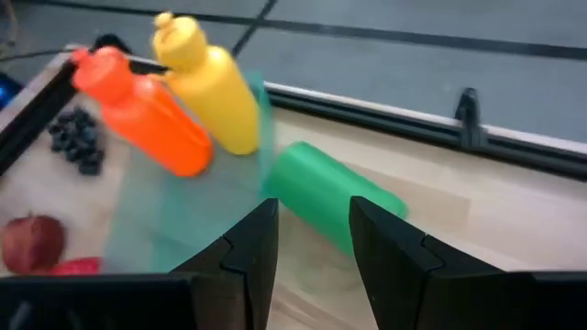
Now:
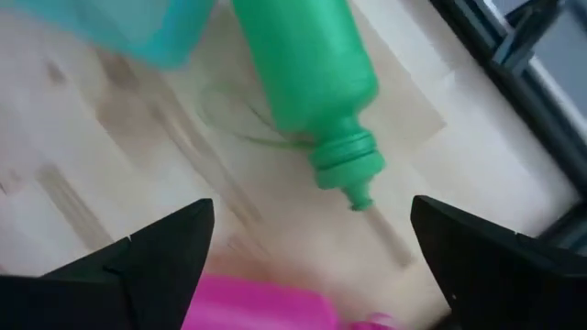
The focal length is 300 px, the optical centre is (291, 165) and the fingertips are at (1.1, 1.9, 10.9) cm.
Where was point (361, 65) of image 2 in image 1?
[373, 191]
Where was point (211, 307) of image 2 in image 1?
out of view
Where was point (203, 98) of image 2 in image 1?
[298, 275]
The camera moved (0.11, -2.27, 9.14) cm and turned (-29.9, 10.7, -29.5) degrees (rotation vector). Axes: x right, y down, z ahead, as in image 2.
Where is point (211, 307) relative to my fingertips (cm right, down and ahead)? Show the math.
In image 1: out of view, so can't triangulate
Estimated depth ≈ 17.4 cm
Right of the camera = (x - centre x) * depth / focal length = (211 - 291) * 17.4 / 300 = -4.6 cm
Down from the camera = (y - centre y) * depth / focal length = (307 - 165) * 17.4 / 300 = 8.2 cm
From the fingertips = (right, down, depth) - fingertips = (-4.6, 8.2, 17.4) - (1.1, 1.9, 10.9) = (-5.7, 6.3, 6.5) cm
If I closed now, would that point be between the fingertips? no
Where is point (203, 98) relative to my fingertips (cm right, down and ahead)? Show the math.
In image 1: (298, 275)
Lens distortion: small
With the camera's turn undone = (298, 275) rotated by (29.9, -10.7, 29.5) degrees = (229, 95)
Disparity in x = 229 - 203 = 26 px
Pixels from centre = 229 - 291 = -62 px
Depth = (focal length * move right - pixels from centre * move ahead) / disparity = (300 * 0.11 - (-62) * 9.14) / 26 = (33 - (-566.68)) / 26 = 599.68 / 26 = 23.1 cm
Right of the camera = (x - centre x) * depth / focal length = (203 - 291) * 23.1 / 300 = -6.8 cm
Down from the camera = (y - centre y) * depth / focal length = (98 - 165) * 23.1 / 300 = -5.2 cm
From the fingertips = (right, down, depth) - fingertips = (-6.8, -5.2, 23.1) - (1.1, 1.9, 10.9) = (-7.9, -7.1, 12.2) cm
If I closed now, would that point be between the fingertips? no
